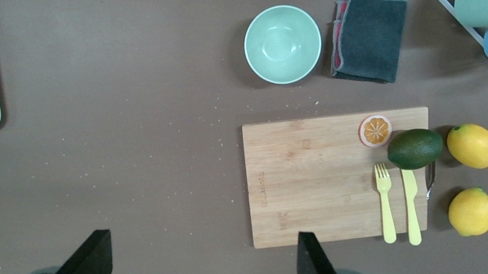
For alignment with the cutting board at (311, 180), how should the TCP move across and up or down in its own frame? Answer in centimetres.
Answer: right by 16.4, down by 8.9
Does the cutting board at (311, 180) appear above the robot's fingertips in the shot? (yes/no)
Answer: Yes.
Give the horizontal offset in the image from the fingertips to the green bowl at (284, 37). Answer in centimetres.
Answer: right by 10.7
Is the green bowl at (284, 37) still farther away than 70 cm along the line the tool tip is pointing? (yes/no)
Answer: No.
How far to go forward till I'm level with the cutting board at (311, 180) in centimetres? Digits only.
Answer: 39.9
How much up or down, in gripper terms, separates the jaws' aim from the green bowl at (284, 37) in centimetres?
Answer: up by 16.2
